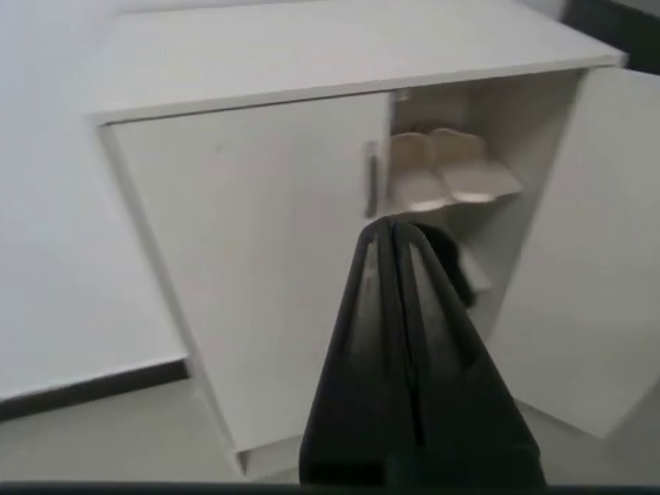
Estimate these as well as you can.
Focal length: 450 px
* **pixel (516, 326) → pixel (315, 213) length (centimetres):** 45.7
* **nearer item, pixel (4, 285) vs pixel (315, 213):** pixel (315, 213)
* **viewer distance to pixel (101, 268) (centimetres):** 80.5
